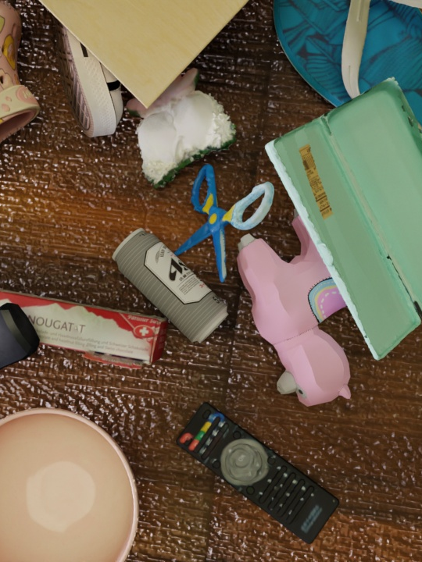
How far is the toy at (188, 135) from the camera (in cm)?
63.9
